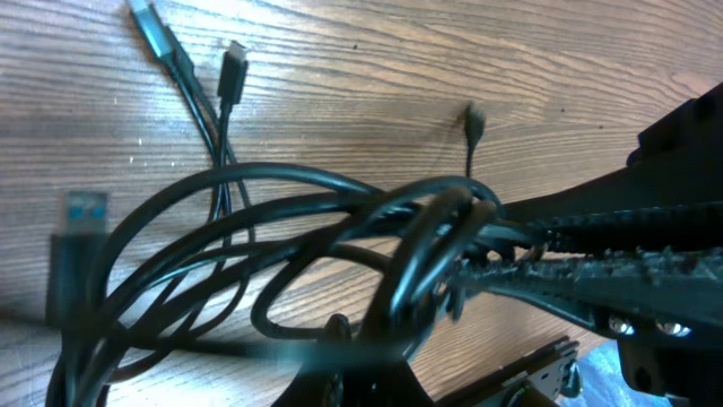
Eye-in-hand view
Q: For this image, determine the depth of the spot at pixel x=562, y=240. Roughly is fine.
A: Approximately 11 centimetres
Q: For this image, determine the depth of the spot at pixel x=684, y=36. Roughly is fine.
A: Approximately 50 centimetres
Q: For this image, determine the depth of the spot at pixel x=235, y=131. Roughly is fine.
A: Approximately 22 centimetres
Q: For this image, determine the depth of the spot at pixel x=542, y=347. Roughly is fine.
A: Approximately 50 centimetres
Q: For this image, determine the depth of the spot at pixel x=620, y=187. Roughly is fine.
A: Approximately 10 centimetres
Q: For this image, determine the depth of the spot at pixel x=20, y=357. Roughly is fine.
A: Approximately 19 centimetres
